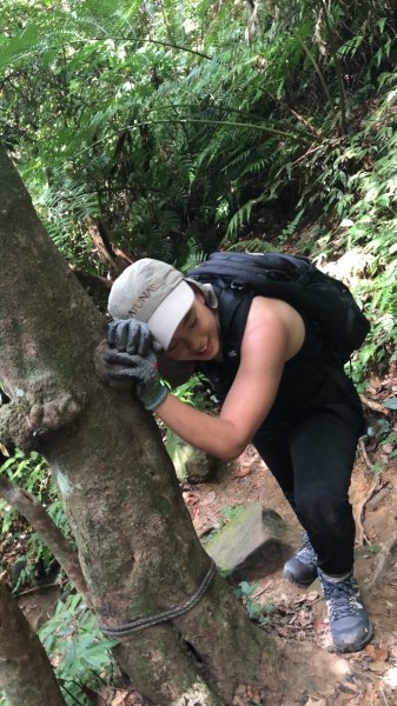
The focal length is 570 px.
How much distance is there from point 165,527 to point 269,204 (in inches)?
205

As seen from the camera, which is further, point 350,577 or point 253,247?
point 253,247

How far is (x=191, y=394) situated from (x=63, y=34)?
3441mm

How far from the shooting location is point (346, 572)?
2.41m

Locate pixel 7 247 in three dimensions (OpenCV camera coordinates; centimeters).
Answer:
(-57, -32, 171)

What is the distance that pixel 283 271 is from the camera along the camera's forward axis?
224cm

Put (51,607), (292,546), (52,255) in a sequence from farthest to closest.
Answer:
(51,607) → (292,546) → (52,255)

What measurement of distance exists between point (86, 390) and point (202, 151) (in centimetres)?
492

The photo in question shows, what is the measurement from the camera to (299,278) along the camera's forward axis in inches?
90.3

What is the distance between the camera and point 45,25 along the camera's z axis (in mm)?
5016

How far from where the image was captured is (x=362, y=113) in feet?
18.7

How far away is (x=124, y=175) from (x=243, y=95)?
5.09ft

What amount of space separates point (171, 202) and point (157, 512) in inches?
205

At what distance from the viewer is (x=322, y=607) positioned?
2.59 meters

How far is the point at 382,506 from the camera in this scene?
338 centimetres

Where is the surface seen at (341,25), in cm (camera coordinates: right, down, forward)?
(141, -325, 561)

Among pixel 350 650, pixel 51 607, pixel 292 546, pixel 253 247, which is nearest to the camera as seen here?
pixel 350 650

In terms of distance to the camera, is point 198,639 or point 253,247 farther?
point 253,247

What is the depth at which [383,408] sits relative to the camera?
3.81m

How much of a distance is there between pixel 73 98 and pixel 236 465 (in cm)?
443

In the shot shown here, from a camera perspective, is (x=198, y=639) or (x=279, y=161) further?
(x=279, y=161)

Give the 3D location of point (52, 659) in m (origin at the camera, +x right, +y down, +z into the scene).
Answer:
(-0.76, 1.59, 2.94)

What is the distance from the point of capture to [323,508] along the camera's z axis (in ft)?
7.29
